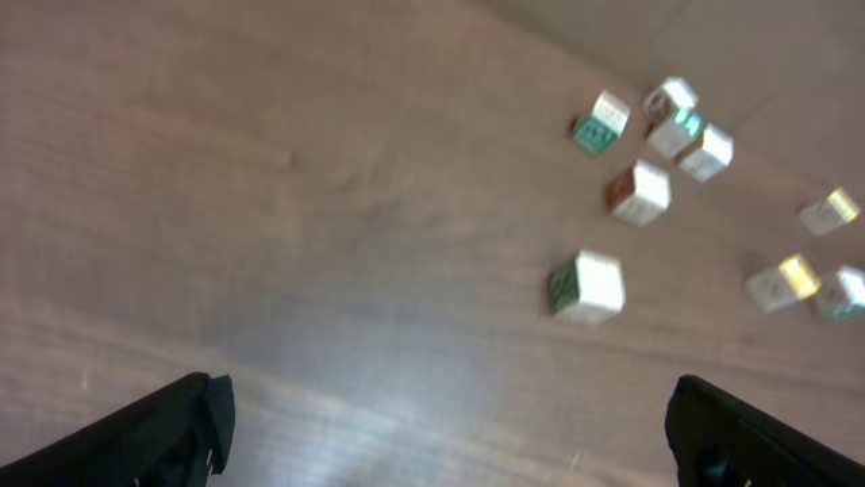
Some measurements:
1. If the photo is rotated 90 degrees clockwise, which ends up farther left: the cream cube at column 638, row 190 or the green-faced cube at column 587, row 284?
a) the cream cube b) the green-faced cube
b
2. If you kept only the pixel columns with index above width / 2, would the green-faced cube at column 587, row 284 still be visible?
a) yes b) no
a
